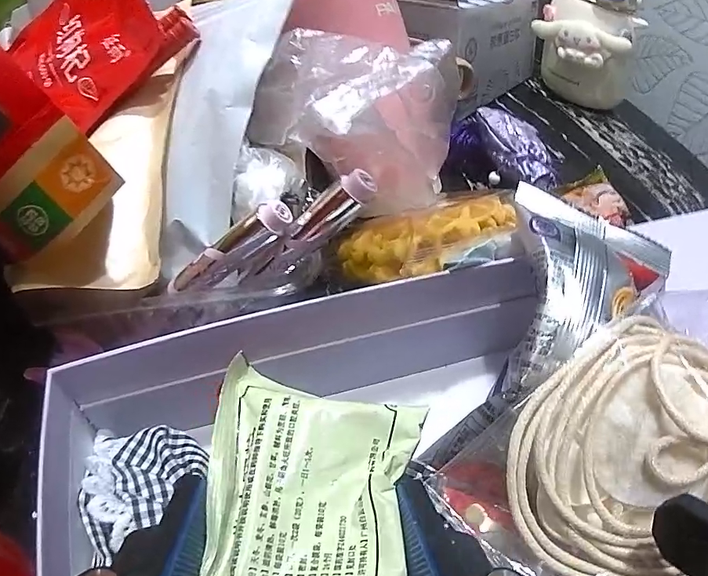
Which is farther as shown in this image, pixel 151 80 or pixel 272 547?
pixel 151 80

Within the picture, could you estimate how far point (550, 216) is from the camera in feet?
0.544

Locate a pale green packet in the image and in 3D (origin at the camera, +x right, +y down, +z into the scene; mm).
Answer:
(311, 508), at (-10, 53, 108)

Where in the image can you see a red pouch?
(88, 45)

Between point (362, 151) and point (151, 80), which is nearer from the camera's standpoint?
point (362, 151)

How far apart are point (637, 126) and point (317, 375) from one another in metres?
0.452

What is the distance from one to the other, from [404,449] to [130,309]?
11.6 cm

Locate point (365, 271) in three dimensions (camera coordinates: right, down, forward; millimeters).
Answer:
(5, -7, 209)

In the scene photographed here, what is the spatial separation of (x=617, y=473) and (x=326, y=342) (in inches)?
4.21

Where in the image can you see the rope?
(644, 453)

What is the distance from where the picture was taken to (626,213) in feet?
0.772

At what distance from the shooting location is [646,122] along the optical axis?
0.440 metres

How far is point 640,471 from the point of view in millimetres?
99

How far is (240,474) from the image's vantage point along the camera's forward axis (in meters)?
0.110

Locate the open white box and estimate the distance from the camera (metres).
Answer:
(299,336), 0.166 metres

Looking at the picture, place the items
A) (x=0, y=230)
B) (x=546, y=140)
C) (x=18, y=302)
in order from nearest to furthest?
(x=0, y=230) < (x=18, y=302) < (x=546, y=140)

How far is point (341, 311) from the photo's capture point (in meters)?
0.165

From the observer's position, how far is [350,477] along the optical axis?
4.55 inches

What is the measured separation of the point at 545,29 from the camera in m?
0.394

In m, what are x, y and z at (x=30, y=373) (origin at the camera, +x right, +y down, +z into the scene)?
(-0.136, 0.032, 0.168)

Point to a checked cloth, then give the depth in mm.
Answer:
[150,461], 129 mm

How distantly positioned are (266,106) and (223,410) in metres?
0.119
